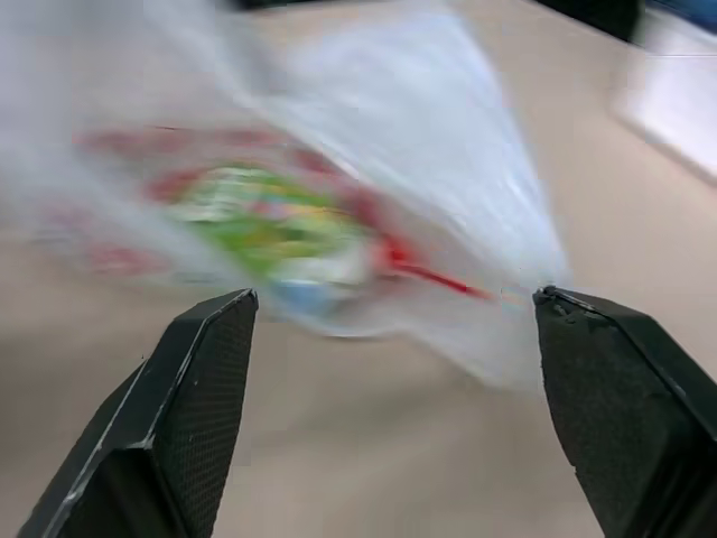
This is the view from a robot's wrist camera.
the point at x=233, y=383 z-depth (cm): 8.4
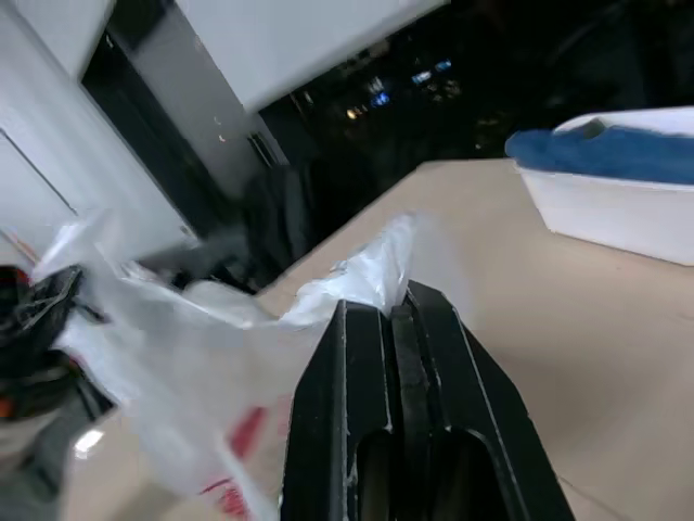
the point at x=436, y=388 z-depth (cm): 6.2
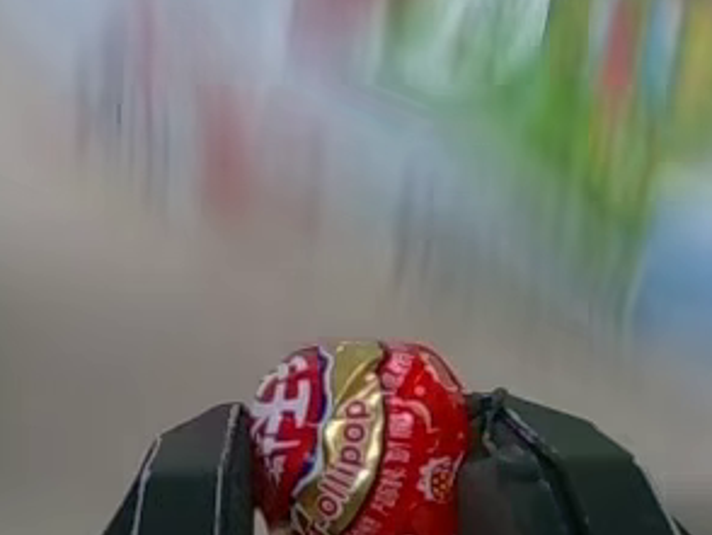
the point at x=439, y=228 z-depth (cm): 20.0
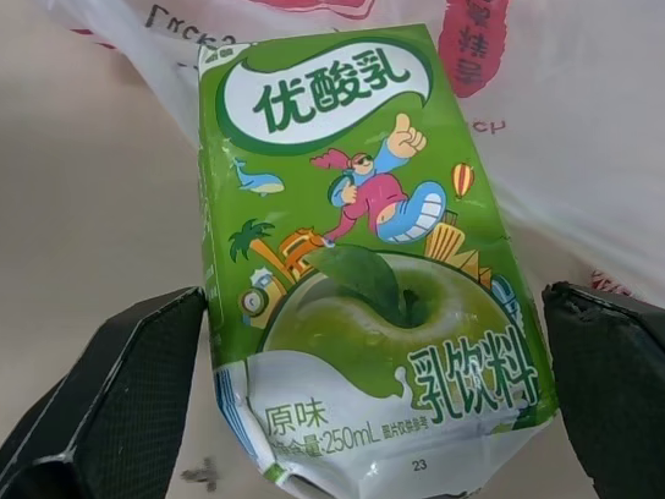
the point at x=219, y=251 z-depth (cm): 9.5
